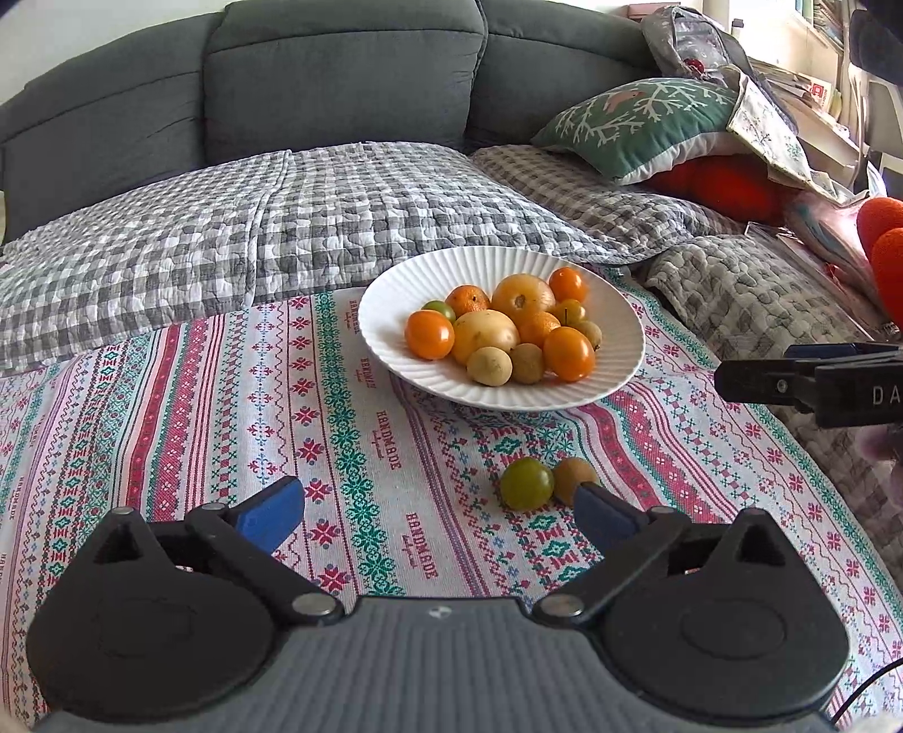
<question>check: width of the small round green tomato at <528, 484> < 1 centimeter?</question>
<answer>no</answer>
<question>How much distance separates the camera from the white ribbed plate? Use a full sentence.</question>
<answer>The picture puts the white ribbed plate at a depth of 35.6 centimeters.</answer>
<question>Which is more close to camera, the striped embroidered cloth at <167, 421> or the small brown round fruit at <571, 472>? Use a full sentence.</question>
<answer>Of the striped embroidered cloth at <167, 421> and the small brown round fruit at <571, 472>, nearest the camera position is the small brown round fruit.</answer>
